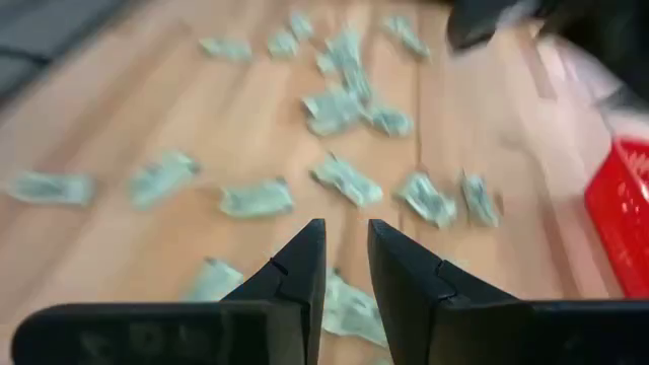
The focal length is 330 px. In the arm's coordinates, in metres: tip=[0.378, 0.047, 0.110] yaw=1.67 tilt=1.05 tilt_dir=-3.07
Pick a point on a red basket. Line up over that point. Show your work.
Red basket: at (619, 191)
Where the gripper would land: (330, 336)
Offset right in the picture ≈ 0.220 m
Offset up in the picture ≈ 0.097 m
Picture right, in the arm's axes = (cos(yaw), sin(yaw)) = (cos(1.67), sin(1.67)) = (-0.099, 0.995)
Picture up, in the arm's axes = (-sin(yaw), cos(yaw)) = (-0.995, -0.099)
Move = offset right × picture right + offset up × picture up = 0.220 × (-0.099, 0.995) + 0.097 × (-0.995, -0.099) = (-0.118, 0.209) m
Goal = tip + move = (0.378, 0.047) + (-0.118, 0.209) = (0.260, 0.256) m
Distance to move = √((-0.118)² + 0.209²) = 0.240 m
Lined up before moving (within 0.02 m)? 0.240 ≥ 0.02, so no
